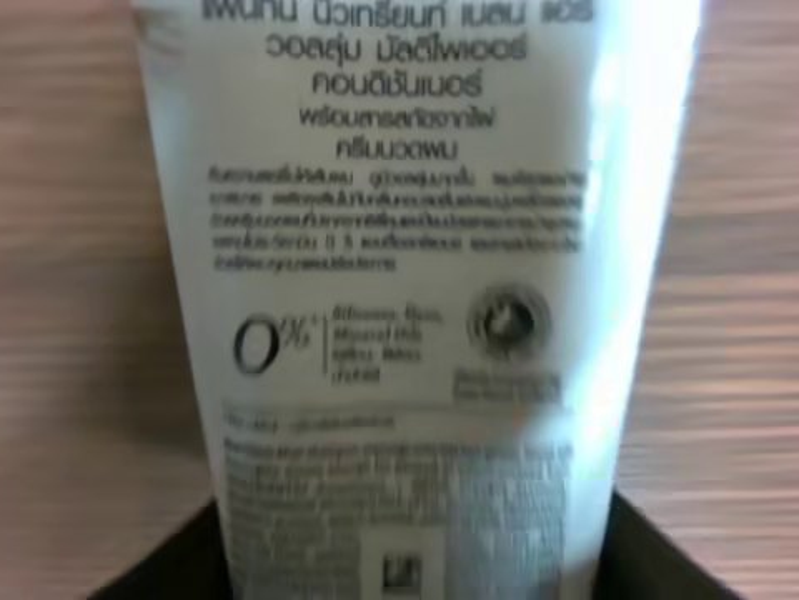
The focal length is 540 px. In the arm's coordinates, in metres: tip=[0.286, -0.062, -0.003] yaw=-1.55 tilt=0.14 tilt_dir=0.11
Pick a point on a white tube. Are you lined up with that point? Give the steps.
White tube: pixel (415, 149)
Spot straight below the gripper: (403, 463)
Gap right in the image ≈ 0.001 m
Gap up in the image ≈ 0.059 m
Image right, in the arm's axes = (cos(yaw), sin(yaw)) = (cos(-1.55), sin(-1.55)) = (0.021, -1.000)
Image up, in the arm's axes = (-sin(yaw), cos(yaw)) = (1.000, 0.021)
Move = gap right * image right + gap up * image up = 0.001 * (0.021, -1.000) + 0.059 * (1.000, 0.021) = (0.059, 0.000) m
Target = tip + move = (0.286, -0.062) + (0.059, 0.000) = (0.345, -0.062) m
Distance to move = sqrt(0.059^2 + 0.000^2) = 0.059 m
Lined up (within 0.02 m)? 0.059 >= 0.02, so no
